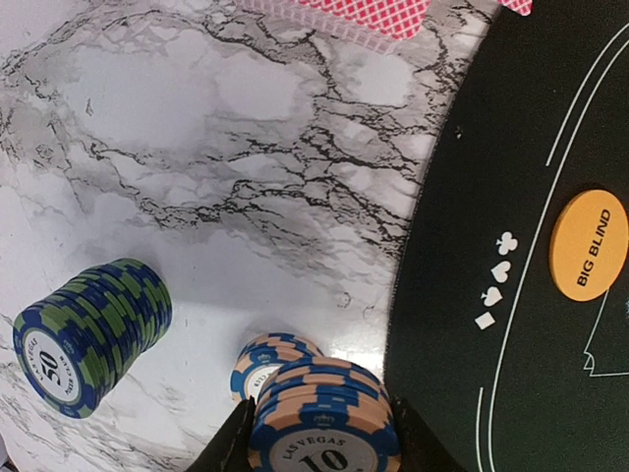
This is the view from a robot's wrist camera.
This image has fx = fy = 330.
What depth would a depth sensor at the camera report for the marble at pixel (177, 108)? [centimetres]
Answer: 11.1cm
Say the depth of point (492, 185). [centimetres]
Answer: 11.0cm
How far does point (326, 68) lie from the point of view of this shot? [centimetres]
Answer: 10.7cm
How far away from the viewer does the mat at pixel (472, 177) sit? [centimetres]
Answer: 11.0cm
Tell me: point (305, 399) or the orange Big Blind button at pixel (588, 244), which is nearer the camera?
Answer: Point (305, 399)
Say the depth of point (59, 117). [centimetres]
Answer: 11.3cm
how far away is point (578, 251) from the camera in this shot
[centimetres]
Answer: 11.0cm
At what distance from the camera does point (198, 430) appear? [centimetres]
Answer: 14.3cm
